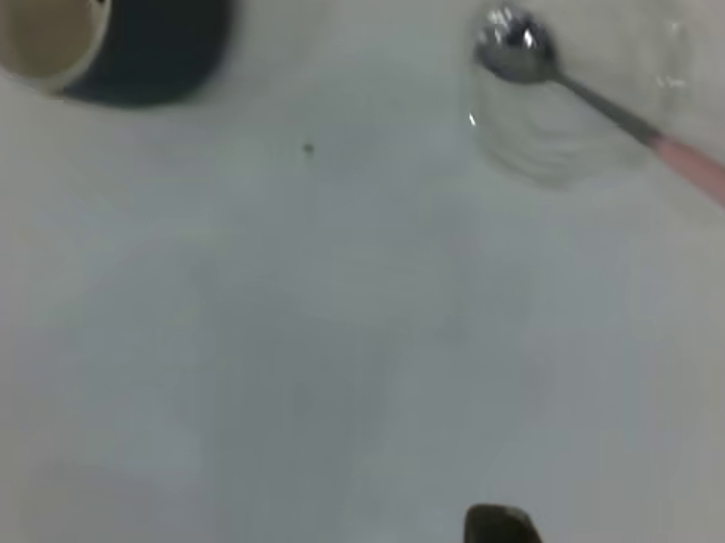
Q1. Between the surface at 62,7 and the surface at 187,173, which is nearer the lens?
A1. The surface at 62,7 is nearer.

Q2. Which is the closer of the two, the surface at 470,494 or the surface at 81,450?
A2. The surface at 470,494 is closest.

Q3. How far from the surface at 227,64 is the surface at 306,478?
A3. Around 209 mm.

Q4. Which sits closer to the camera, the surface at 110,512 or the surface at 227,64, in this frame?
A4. The surface at 227,64.

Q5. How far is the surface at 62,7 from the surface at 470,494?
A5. Approximately 282 mm.

